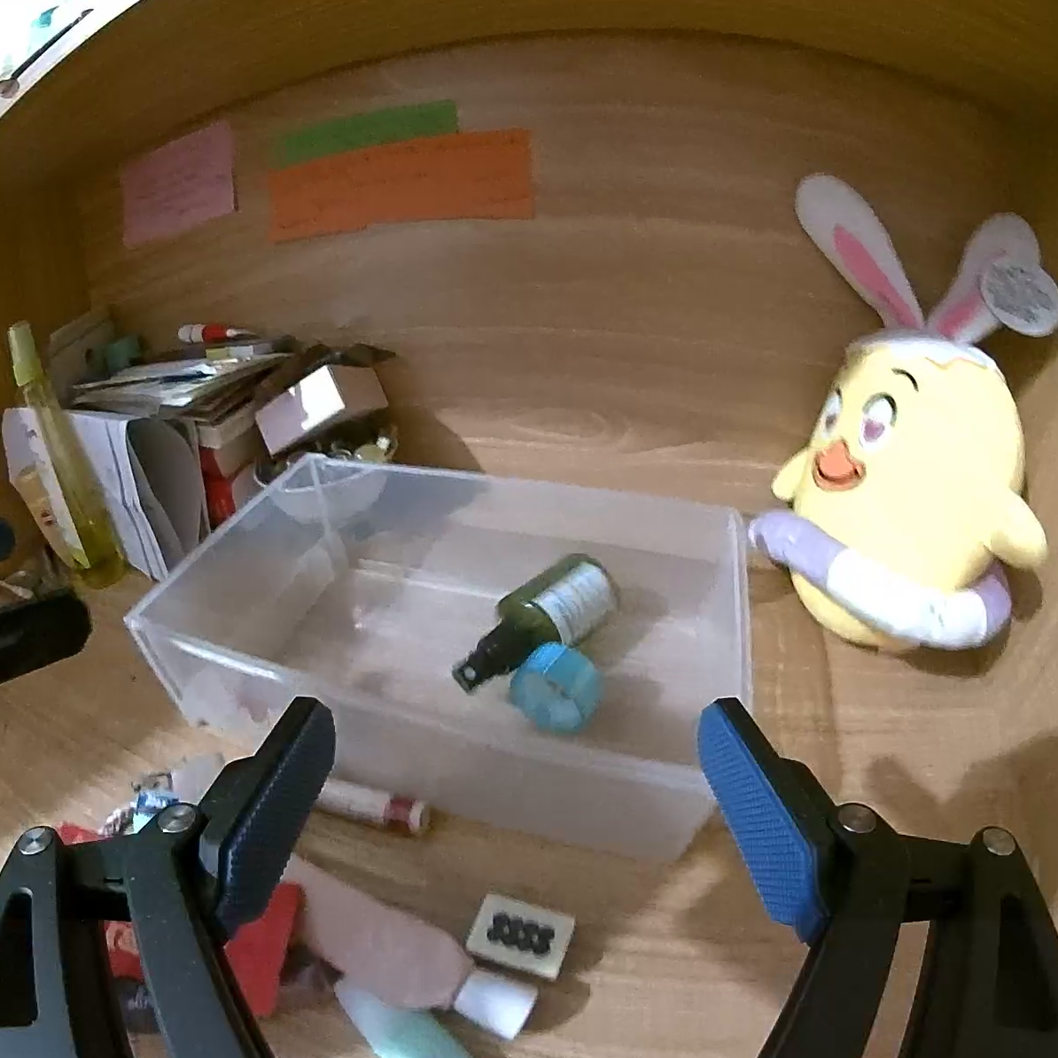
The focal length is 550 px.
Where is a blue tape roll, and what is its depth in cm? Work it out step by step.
Position in the image: (556, 685)
Endpoints: (526, 659), (589, 717)
Apparent size = √((589 − 526)² + (717 − 659)²) = 86 px
True size ≈ 3.9 cm
Depth = focal length × true size ÷ apparent size = 550 × 3.9 ÷ 86 = 24.9 cm
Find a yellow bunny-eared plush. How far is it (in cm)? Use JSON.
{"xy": [912, 501], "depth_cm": 20.6}
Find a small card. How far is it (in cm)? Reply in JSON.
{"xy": [520, 935], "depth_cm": 15.9}
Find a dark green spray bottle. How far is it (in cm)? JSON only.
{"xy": [553, 607], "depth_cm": 26.1}
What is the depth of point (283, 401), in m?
0.345
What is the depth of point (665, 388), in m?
0.354
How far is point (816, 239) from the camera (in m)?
0.256
